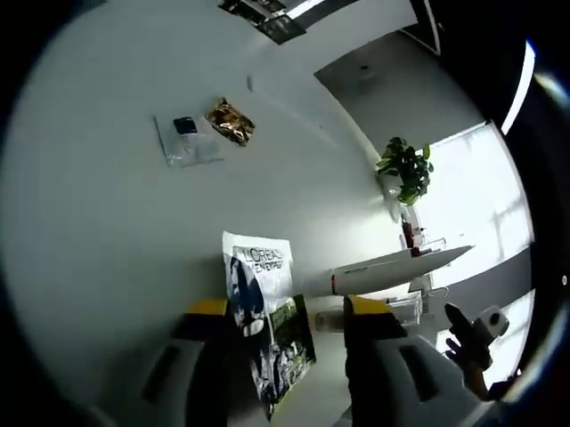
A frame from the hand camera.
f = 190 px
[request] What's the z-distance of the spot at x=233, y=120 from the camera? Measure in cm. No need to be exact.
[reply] 21 cm
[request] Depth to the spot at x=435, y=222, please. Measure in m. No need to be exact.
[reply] 1.83 m
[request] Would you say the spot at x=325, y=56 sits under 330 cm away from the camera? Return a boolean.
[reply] true
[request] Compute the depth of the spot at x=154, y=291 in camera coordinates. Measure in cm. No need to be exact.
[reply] 10 cm
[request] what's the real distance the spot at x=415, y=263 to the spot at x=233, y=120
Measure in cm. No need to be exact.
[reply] 26 cm
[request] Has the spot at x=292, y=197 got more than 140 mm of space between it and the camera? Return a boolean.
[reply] true
